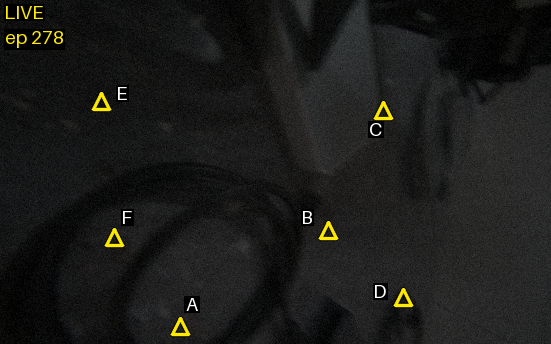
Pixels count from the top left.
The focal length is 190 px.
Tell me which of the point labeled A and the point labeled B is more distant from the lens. point labeled B
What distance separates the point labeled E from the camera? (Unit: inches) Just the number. 2.6
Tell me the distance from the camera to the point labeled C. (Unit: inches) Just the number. 7.9
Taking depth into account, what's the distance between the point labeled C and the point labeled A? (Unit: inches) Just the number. 8.9
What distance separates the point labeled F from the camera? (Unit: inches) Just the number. 2.8
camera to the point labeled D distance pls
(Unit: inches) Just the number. 11.2
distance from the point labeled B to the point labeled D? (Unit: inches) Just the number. 9.0
